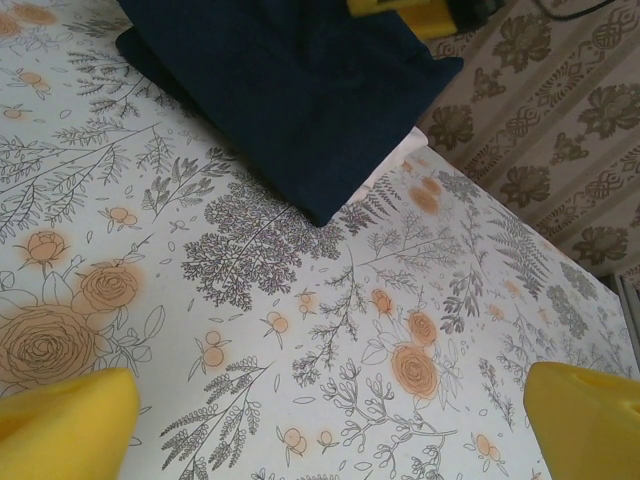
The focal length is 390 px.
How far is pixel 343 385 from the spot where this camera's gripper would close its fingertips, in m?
0.16

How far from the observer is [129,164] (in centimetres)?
26.7

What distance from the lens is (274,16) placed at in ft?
0.99

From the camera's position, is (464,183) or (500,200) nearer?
(464,183)

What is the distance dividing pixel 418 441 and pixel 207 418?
131 millimetres

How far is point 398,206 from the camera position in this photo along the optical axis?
1.318ft

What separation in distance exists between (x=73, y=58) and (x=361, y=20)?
0.750ft

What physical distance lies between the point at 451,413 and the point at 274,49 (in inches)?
11.96

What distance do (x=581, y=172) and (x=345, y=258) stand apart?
1.362 feet

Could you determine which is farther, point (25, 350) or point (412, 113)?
point (412, 113)

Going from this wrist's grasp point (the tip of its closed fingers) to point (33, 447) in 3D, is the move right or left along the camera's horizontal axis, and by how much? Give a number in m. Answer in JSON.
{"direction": "left", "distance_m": 0.049}

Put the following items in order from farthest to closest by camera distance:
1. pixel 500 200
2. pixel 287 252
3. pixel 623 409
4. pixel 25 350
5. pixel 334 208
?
pixel 500 200 > pixel 334 208 > pixel 287 252 > pixel 25 350 > pixel 623 409

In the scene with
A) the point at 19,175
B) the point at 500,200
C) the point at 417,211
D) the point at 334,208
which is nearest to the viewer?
the point at 19,175

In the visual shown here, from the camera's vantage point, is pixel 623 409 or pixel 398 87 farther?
pixel 398 87

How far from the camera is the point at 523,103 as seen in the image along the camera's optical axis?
522 mm

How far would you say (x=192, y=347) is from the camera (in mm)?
209

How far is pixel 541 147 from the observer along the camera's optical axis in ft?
1.77

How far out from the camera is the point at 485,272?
0.40 meters

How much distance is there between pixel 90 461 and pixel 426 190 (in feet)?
1.39

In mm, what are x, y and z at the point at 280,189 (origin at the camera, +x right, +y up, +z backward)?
(-34, 40, -306)

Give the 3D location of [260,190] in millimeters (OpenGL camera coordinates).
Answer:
(-51, 40, -315)

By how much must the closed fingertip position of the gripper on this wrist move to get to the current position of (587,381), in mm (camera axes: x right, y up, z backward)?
(52, 6, 16)

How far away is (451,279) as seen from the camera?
36.4cm

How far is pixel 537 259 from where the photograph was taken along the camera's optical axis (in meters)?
0.48

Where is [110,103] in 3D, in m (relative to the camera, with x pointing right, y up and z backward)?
(-0.163, 0.105, -0.295)

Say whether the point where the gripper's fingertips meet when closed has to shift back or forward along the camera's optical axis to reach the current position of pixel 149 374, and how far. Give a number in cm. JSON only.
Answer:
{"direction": "forward", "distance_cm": 9.7}

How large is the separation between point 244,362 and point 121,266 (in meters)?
0.09
